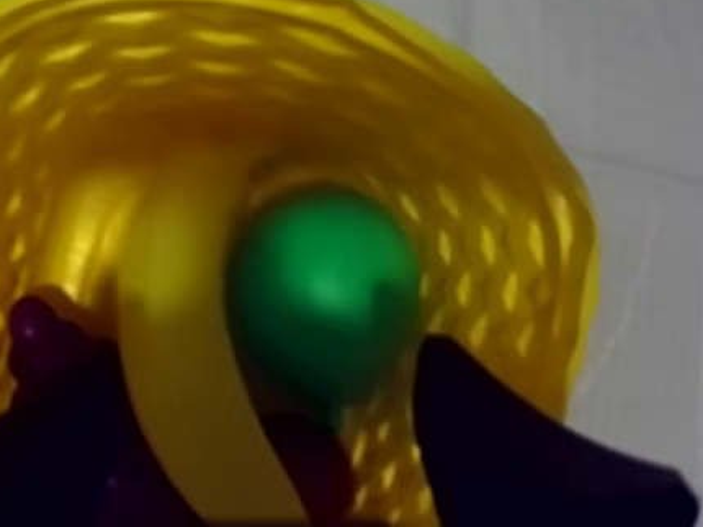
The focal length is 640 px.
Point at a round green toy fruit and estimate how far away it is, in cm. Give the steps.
Pixel: (322, 297)
Endpoints: (265, 374), (381, 206)
Size in the image = √((381 − 265)² + (374 − 206)²) = 204 px
Physical size ≈ 6.2 cm
Depth = focal length × physical size ÷ size in the image = 640 × 6.2 ÷ 204 = 19.5 cm
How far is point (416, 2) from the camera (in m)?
0.26
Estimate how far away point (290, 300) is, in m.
0.19
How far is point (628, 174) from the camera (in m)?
0.27
